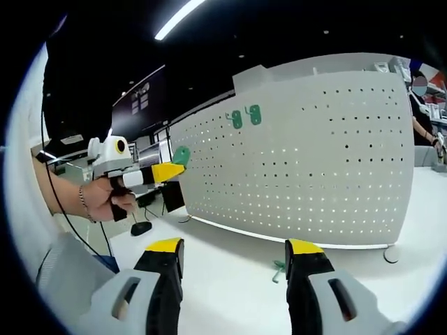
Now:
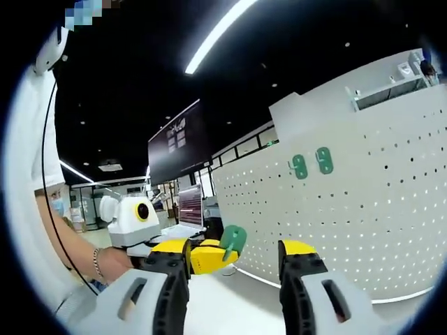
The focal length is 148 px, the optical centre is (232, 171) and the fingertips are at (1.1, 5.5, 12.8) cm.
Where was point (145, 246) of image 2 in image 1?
[121, 172]
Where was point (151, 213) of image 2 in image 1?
[124, 149]
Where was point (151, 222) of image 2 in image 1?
[126, 155]
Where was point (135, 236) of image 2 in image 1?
[114, 163]
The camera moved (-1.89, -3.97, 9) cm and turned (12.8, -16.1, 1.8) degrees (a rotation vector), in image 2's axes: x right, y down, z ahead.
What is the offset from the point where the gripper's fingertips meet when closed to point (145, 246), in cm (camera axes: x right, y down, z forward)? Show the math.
Match in image 1: (121, 172)
Lens distortion: too large to triangulate
Estimated depth ≈ 14.9 cm
Right of the camera ≈ -11.2 cm
Down from the camera ≈ 9.8 cm
From the fingertips = (right, down, depth) - fingertips = (-11.2, 9.8, 14.9) - (1.1, 5.5, 12.8) = (-12.3, 4.3, 2.1) cm
Between the fingers? no
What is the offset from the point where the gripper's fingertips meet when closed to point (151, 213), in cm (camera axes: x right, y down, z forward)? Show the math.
Match in image 1: (124, 149)
Lens distortion: too large to triangulate
Estimated depth ≈ 18.4 cm
Right of the camera ≈ -11.5 cm
Down from the camera ≈ 6.1 cm
From the fingertips = (right, down, depth) - fingertips = (-11.5, 6.1, 18.4) - (1.1, 5.5, 12.8) = (-12.6, 0.6, 5.6) cm
Between the fingers? no
